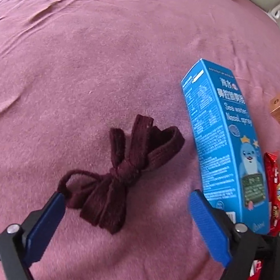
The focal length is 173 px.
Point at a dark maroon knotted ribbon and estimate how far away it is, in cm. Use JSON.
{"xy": [119, 174], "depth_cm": 13.1}
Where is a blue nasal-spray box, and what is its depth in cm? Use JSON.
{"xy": [223, 143], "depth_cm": 12.6}
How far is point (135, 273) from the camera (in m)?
0.12
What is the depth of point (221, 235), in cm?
6.6
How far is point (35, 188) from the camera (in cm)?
12.7
